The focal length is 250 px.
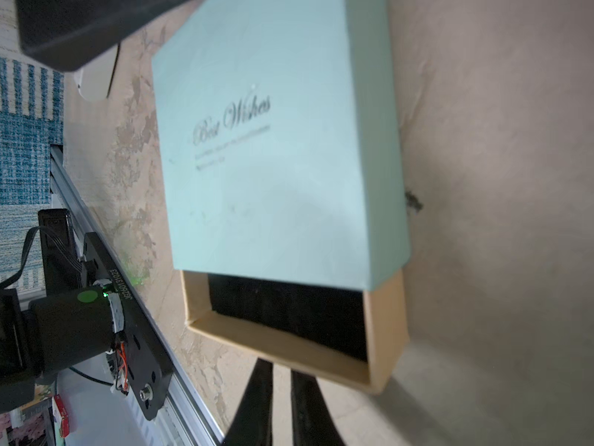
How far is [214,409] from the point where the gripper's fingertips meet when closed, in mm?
110

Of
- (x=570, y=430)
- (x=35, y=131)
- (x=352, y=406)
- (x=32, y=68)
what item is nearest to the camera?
(x=570, y=430)

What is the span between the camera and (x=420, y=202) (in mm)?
84

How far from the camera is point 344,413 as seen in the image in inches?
4.28

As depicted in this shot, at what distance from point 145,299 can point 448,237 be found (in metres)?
0.236

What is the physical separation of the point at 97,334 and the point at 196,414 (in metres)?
0.117

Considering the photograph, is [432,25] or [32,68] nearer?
[432,25]

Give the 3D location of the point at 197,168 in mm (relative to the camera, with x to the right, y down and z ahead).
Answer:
(-38, -19, 93)

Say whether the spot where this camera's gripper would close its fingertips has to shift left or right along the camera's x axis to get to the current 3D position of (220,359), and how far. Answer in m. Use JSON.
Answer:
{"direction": "left", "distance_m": 0.043}

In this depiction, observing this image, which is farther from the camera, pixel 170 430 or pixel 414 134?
pixel 170 430

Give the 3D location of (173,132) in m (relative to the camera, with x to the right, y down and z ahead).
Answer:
(-0.051, -0.035, 0.100)

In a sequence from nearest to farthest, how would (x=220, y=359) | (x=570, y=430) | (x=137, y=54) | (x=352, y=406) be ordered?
(x=570, y=430) < (x=352, y=406) < (x=220, y=359) < (x=137, y=54)

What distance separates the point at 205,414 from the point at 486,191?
8.23 inches

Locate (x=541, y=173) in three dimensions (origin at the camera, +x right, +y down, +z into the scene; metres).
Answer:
(0.062, -0.012, 0.068)

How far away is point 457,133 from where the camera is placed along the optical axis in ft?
0.252

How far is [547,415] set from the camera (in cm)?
7.2

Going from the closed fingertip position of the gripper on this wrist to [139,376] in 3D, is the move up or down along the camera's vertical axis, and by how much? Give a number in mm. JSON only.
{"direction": "down", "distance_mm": 78}

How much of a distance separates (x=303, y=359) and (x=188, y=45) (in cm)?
11.2

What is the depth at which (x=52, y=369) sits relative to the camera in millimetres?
193

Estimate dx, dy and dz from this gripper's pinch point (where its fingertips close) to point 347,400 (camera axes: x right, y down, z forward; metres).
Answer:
(0.027, 0.019, 0.012)

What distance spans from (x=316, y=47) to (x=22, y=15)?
3.88 inches

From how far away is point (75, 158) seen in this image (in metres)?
0.303

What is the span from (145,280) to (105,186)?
11.3 centimetres

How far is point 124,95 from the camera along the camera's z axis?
205 mm

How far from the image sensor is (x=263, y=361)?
0.085 m

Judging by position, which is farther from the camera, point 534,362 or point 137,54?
point 137,54

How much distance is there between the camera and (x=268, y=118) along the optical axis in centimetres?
7.2
